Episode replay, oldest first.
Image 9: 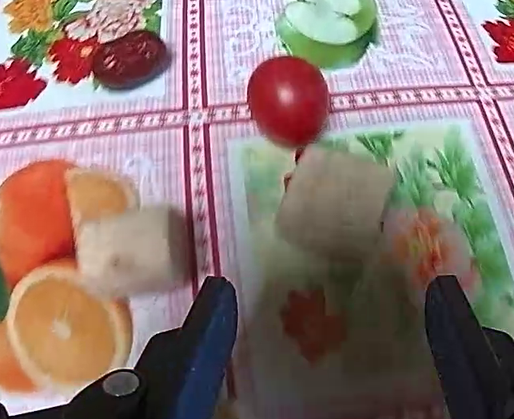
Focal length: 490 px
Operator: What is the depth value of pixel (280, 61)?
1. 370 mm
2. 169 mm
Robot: 2
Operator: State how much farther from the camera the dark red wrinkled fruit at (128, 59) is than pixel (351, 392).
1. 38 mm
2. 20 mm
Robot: 1
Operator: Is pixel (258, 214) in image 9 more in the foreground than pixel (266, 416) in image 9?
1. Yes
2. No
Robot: 2
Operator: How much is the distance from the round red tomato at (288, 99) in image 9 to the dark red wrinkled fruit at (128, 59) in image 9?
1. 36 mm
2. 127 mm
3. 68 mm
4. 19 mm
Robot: 3
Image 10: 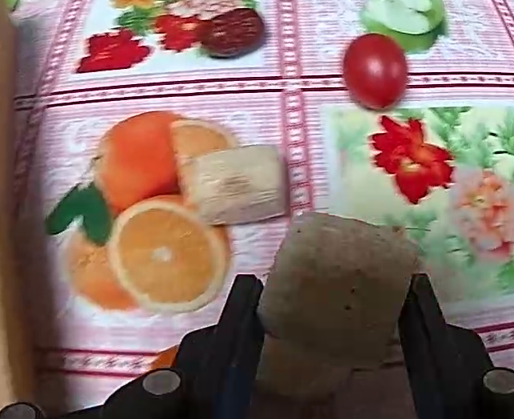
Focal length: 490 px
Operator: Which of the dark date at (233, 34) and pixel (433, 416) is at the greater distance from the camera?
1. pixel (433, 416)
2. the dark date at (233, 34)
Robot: 2
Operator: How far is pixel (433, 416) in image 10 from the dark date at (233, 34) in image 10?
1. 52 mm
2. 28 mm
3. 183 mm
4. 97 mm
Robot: 3
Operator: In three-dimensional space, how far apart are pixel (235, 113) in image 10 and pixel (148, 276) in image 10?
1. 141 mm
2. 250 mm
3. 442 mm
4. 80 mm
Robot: 4
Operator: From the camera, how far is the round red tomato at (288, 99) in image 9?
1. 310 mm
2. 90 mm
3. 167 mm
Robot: 3
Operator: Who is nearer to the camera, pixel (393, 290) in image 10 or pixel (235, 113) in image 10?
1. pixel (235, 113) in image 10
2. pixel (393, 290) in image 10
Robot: 2
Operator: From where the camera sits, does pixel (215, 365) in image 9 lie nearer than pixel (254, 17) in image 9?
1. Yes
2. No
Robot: 1
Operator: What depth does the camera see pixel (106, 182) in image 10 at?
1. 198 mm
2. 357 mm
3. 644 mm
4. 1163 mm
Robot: 1
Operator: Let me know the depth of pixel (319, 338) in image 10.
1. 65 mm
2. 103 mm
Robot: 2
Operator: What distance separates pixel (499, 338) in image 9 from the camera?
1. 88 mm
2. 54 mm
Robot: 1
